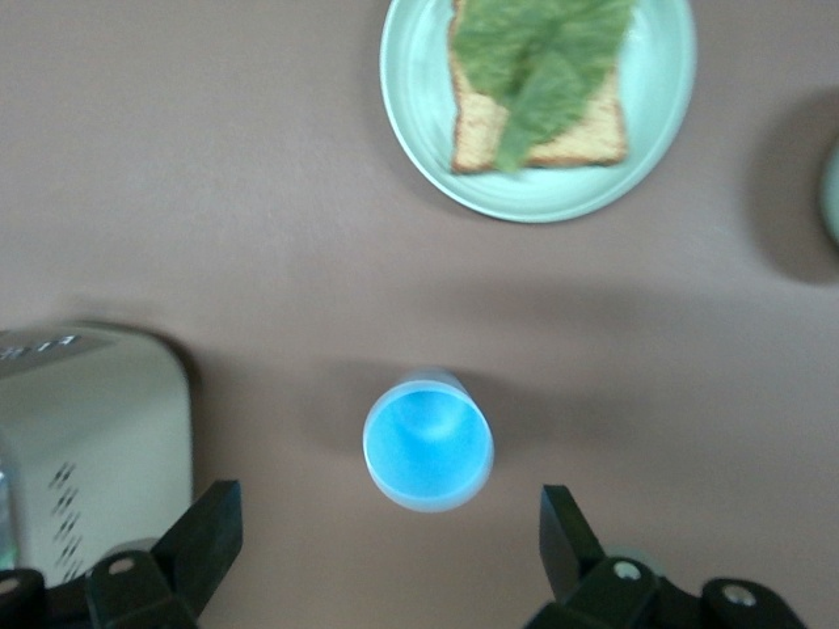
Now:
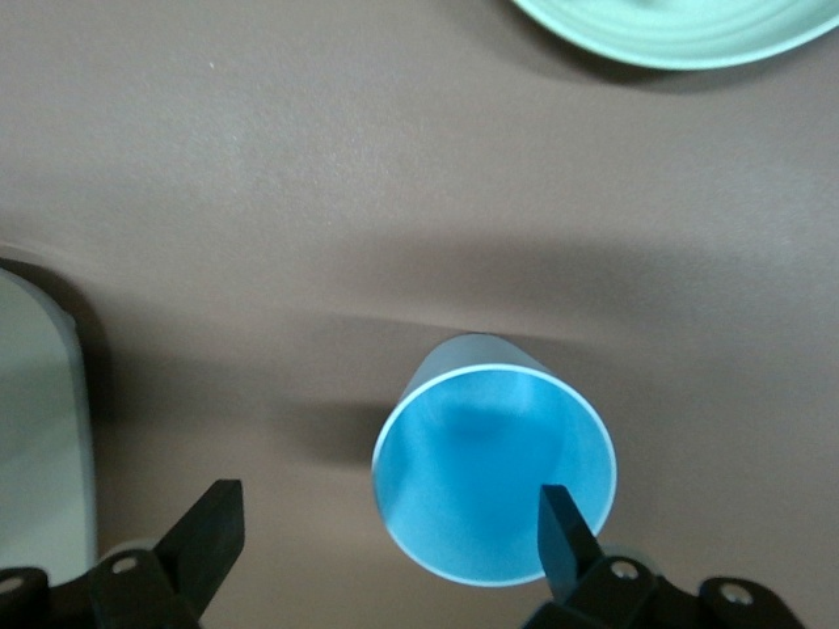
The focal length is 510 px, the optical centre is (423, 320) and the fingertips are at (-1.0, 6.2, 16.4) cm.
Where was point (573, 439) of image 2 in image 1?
[473, 436]
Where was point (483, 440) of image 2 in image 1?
[431, 434]
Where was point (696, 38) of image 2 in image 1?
[541, 199]
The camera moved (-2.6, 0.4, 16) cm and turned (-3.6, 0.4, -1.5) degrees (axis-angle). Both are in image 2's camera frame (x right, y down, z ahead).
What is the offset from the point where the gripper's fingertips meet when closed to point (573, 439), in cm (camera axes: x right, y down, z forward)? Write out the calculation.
Same point in image 1: (473, 436)
Lens distortion: small
Without the rotation = (473, 436) rotated by (3.6, -0.4, 1.5) degrees = (466, 404)
Parallax in x = 466 - 573 = -107 px
Pixels from centre = 466 - 423 = 43 px
Depth = (focal length * move right - pixels from centre * move ahead) / parallax = (510 * (-2.6) - 43 * 16) / (-107) = (-1326 - 688) / (-107) = -2014 / (-107) = 18.8 cm
Right of the camera = (x - centre x) * depth / focal length = (573 - 423) * 18.8 / 510 = 5.5 cm
Down from the camera = (y - centre y) * depth / focal length = (439 - 320) * 18.8 / 510 = 4.4 cm
From the fingertips = (right, down, depth) - fingertips = (5.5, 4.4, 18.8) - (-1.0, 6.2, 16.4) = (6.5, -1.8, 2.4) cm
Between the fingers? no
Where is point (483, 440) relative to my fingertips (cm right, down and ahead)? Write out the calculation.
Same point in image 1: (431, 434)
Lens distortion: small
Without the rotation = (431, 434) rotated by (3.6, -0.4, 1.5) degrees = (425, 401)
Parallax in x = 425 - 483 = -58 px
Pixels from centre = 425 - 423 = 2 px
Depth = (focal length * move right - pixels from centre * move ahead) / parallax = (510 * (-2.6) - 2 * 16) / (-58) = (-1326 - 32) / (-58) = -1358 / (-58) = 23.4 cm
Right of the camera = (x - centre x) * depth / focal length = (483 - 423) * 23.4 / 510 = 2.8 cm
Down from the camera = (y - centre y) * depth / focal length = (440 - 320) * 23.4 / 510 = 5.5 cm
From the fingertips = (right, down, depth) - fingertips = (2.8, 5.5, 23.4) - (-1.0, 6.2, 16.4) = (3.8, -0.7, 7.0) cm
Between the fingers? no
